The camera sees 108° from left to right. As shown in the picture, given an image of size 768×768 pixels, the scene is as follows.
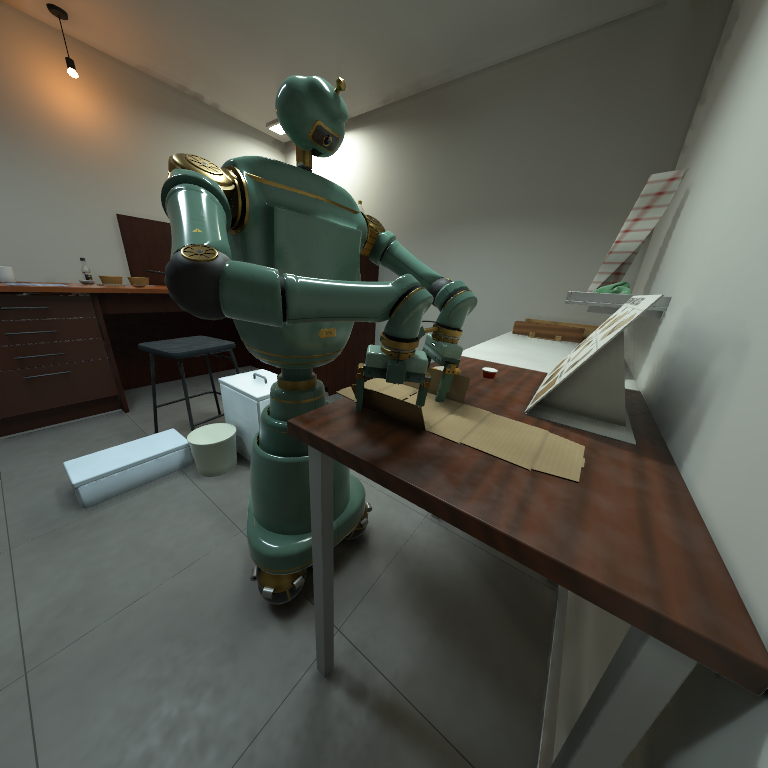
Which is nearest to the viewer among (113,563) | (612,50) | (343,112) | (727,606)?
(727,606)

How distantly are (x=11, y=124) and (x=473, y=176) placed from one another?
3.09 metres

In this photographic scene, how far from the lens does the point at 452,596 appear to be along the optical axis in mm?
1004

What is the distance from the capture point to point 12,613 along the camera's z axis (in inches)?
34.48

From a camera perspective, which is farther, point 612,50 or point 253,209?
point 612,50

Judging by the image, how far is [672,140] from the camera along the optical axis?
59.16 inches

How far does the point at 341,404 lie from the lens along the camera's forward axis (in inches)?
23.86

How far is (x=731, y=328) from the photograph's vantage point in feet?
1.40

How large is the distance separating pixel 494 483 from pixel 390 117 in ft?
10.28

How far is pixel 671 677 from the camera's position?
265 millimetres

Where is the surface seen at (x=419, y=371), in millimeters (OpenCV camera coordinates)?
(64, -23, 496)

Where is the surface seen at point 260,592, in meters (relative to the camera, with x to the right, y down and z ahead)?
(-0.404, 0.683, 0.902)

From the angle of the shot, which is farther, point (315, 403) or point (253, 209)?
point (315, 403)

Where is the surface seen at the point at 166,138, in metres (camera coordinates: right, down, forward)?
(-1.856, -2.095, 2.350)

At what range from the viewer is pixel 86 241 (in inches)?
83.98

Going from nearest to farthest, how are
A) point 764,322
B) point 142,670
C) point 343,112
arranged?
point 764,322 → point 343,112 → point 142,670

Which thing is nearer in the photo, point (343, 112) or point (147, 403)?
point (343, 112)

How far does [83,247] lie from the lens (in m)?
2.13

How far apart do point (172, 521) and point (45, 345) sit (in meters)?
1.55

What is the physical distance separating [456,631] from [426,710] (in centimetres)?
22.0

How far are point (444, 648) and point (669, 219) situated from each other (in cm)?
193.1

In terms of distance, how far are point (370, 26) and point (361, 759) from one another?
3.19 meters

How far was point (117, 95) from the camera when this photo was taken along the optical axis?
2.08 meters
